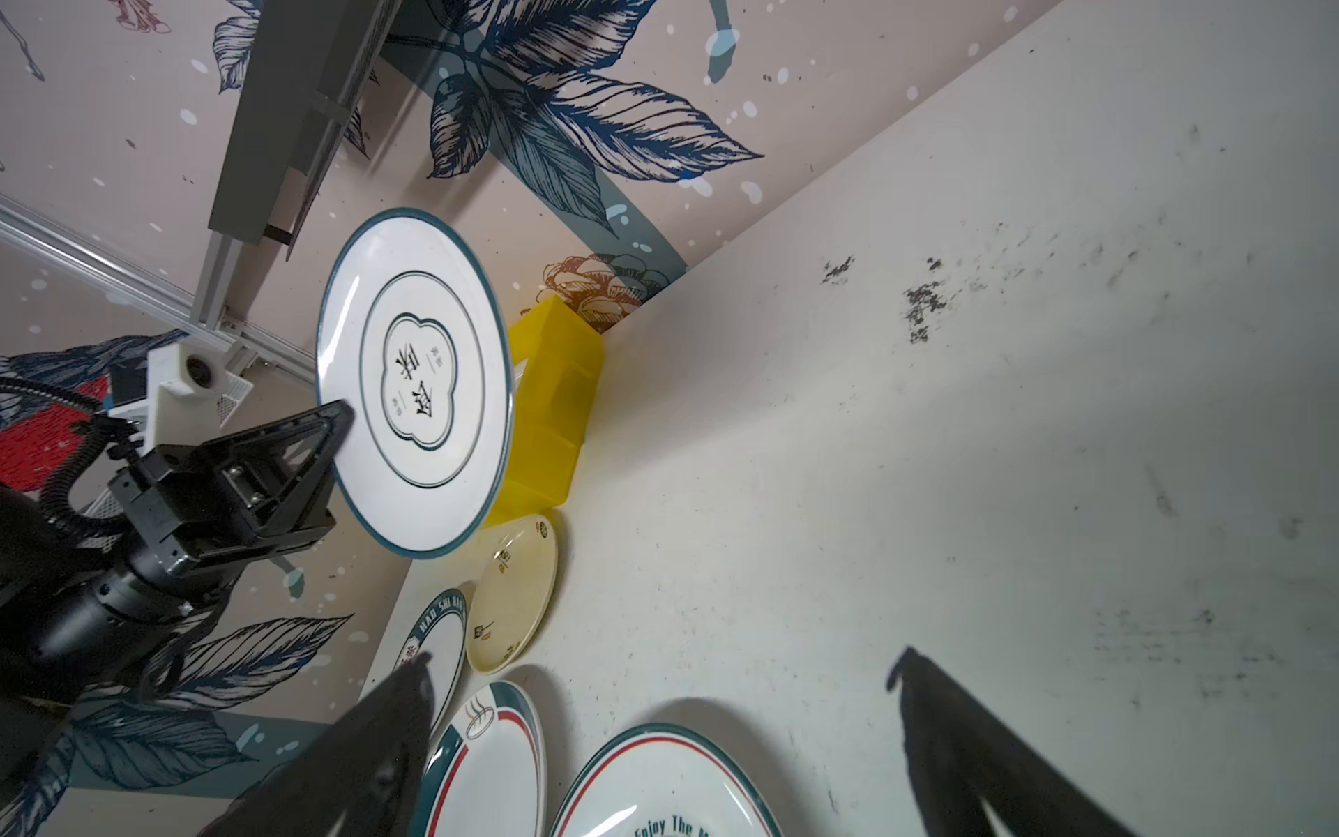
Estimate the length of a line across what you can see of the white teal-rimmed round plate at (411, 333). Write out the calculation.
True size: about 17.5 cm
Opposite edges: (409, 208), (420, 557)
Size in the image = sqrt((420 - 409)^2 + (557 - 208)^2) = 349 px
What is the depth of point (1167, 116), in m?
0.26
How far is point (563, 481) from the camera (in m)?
0.53
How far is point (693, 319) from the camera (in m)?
0.52
